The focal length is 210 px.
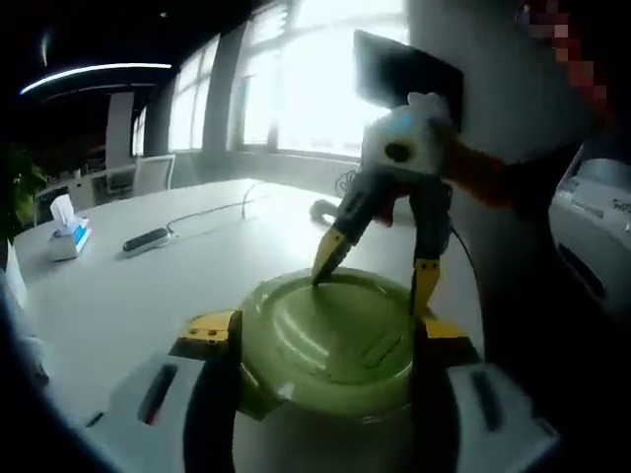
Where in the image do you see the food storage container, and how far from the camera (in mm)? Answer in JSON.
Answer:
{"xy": [327, 340], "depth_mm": 134}

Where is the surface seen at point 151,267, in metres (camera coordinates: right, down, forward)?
(-0.298, 0.072, 0.273)

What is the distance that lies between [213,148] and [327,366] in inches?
101.03

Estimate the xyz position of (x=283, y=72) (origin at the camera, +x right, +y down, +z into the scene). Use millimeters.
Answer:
(-338, -1394, 1495)

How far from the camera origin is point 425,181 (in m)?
0.178

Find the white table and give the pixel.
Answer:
(118, 296)

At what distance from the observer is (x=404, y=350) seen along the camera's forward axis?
0.402 feet

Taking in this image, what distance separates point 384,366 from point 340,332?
0.045m

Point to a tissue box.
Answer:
[67,239]

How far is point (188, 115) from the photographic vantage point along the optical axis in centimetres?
244.7

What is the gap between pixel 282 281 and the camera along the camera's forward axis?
18.9 cm

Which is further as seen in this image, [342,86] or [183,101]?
[183,101]

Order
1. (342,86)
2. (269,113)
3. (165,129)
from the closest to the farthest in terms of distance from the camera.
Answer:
(342,86) → (269,113) → (165,129)

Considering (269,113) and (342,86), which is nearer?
(342,86)

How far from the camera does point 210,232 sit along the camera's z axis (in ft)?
1.472

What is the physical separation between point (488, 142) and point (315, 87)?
1319 millimetres

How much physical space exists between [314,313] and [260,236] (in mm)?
326

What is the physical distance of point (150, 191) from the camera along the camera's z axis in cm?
122.2

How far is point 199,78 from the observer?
2163 millimetres

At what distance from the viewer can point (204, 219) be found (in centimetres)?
51.9

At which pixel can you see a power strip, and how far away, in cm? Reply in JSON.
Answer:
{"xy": [148, 239], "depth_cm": 32.8}
